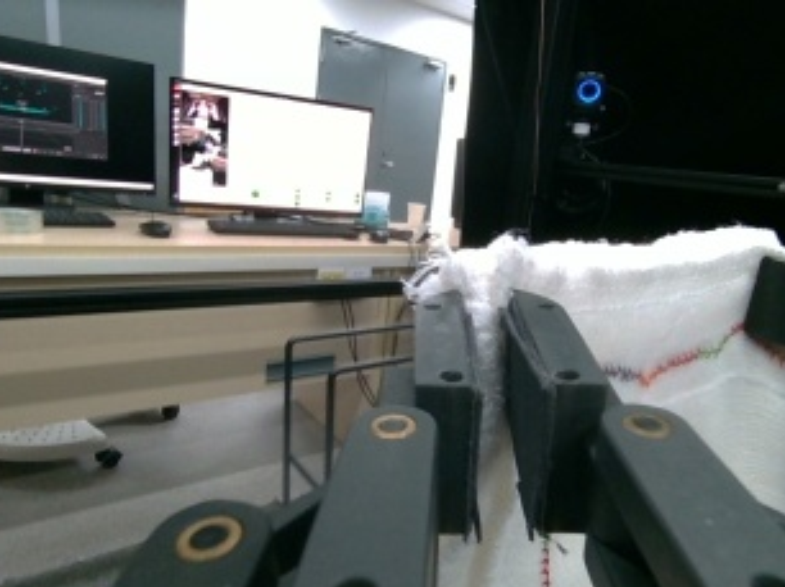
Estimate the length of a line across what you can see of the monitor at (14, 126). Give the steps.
Real size ≈ 36.5 cm
Endpoints: (3, 187), (30, 41)
Size in pixels = √((30 - 3)² + (187 - 41)²) = 148 px
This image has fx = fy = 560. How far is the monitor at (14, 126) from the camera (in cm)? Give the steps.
Distance = focal length · real size / size in pixels = 560 · 36.5 / 148 = 138.1 cm
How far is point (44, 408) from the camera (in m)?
1.241
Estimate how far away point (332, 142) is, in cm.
178.7
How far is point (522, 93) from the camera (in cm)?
142.4
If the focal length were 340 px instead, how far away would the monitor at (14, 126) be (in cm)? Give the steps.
Distance = focal length · real size / size in pixels = 340 · 36.5 / 148 = 83.9 cm
